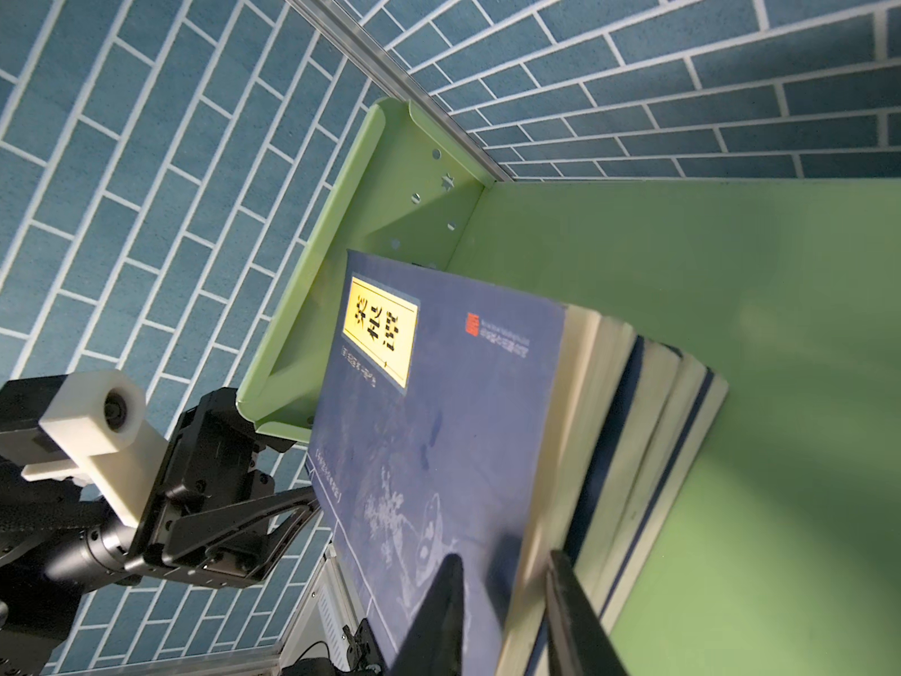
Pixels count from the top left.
Question: Assuming the shelved navy book at [471, 452] and the yellow label at [381, 315] were identical in real size, which would cover more pixels, the yellow label at [381, 315] or the shelved navy book at [471, 452]?
A: the shelved navy book
B: the yellow label
Answer: A: the shelved navy book

Question: Reading the picture upward from its lower edge, which comes last, the yellow label at [381, 315] or the shelved navy book at [471, 452]?
A: the yellow label
B: the shelved navy book
Answer: A: the yellow label

